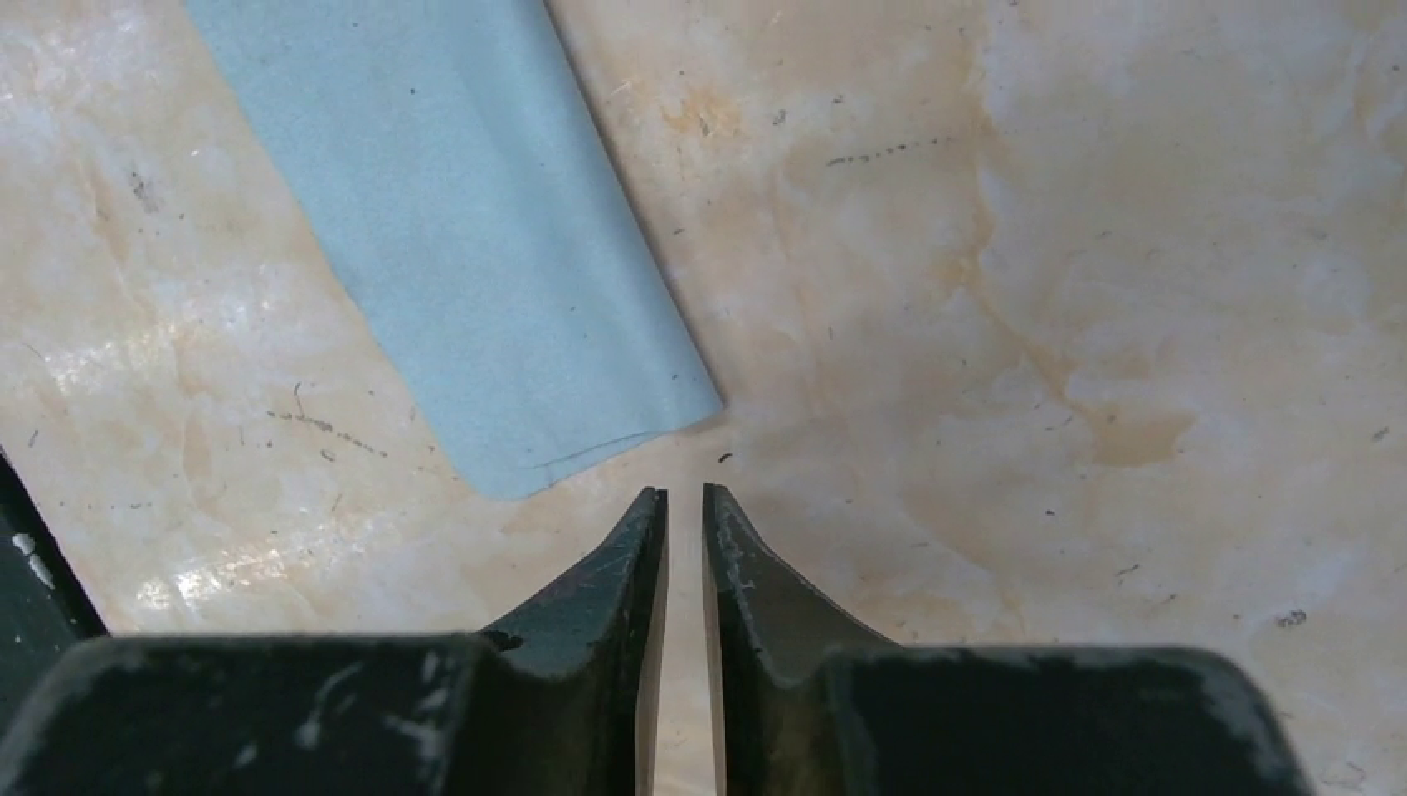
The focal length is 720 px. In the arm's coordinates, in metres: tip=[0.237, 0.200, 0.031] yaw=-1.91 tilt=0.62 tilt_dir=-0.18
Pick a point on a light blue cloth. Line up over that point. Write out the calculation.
Light blue cloth: at (412, 103)
Spot straight below the gripper: (695, 469)
Offset right in the picture: about -0.061 m
Offset up in the picture: about 0.080 m
Picture right, in the arm's axes = (cos(yaw), sin(yaw)) = (cos(-1.91), sin(-1.91)) = (-0.333, -0.943)
Picture up, in the arm's axes = (-sin(yaw), cos(yaw)) = (0.943, -0.333)
Move = offset right * picture right + offset up * picture up = -0.061 * (-0.333, -0.943) + 0.080 * (0.943, -0.333) = (0.096, 0.031) m
Goal = tip + move = (0.237, 0.200) + (0.096, 0.031) = (0.333, 0.231) m
Length of the move = sqrt(0.096^2 + 0.031^2) = 0.101 m
Lined up before moving (within 0.02 m)? 0.101 >= 0.02, so no
